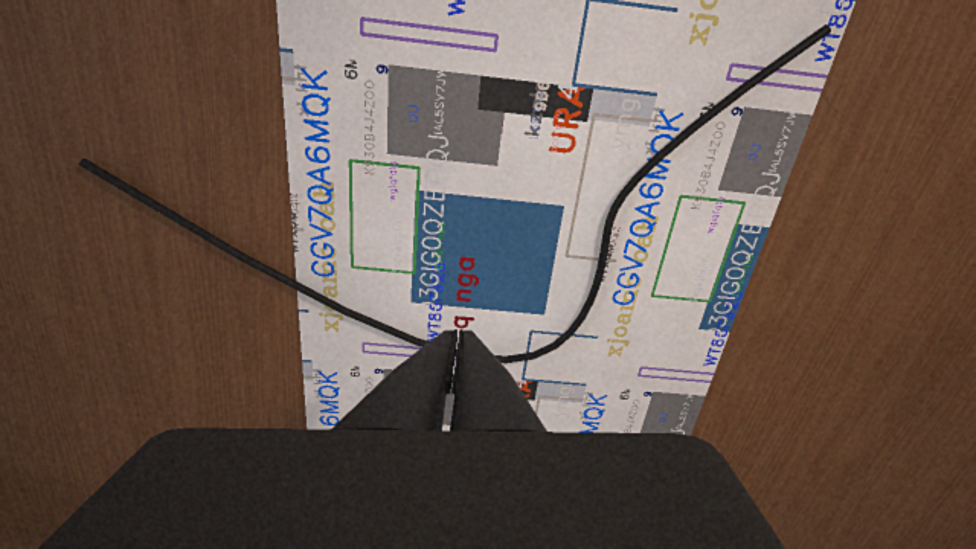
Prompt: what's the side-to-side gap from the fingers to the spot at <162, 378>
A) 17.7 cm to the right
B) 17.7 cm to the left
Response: B

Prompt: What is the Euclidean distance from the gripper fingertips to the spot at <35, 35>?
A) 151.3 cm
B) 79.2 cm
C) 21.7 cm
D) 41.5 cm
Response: C

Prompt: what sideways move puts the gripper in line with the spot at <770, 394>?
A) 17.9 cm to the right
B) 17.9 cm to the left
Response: A

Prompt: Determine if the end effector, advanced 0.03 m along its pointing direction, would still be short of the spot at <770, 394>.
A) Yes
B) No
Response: A

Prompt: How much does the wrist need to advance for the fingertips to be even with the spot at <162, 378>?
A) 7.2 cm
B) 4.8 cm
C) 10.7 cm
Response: A

